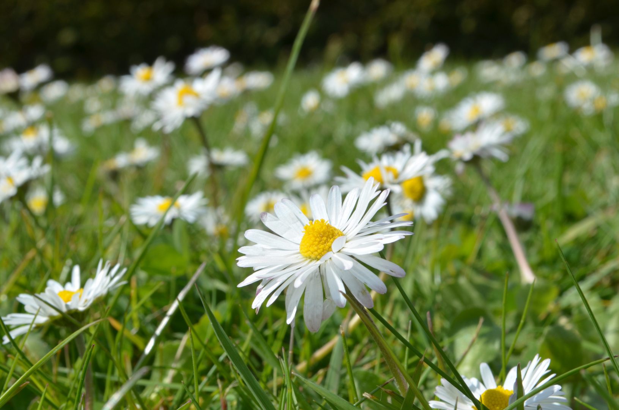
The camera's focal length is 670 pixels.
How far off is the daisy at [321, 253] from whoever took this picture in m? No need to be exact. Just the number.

0.09

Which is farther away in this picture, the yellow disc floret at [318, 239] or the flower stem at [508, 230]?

flower stem

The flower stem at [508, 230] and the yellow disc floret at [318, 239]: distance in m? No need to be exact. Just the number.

0.08

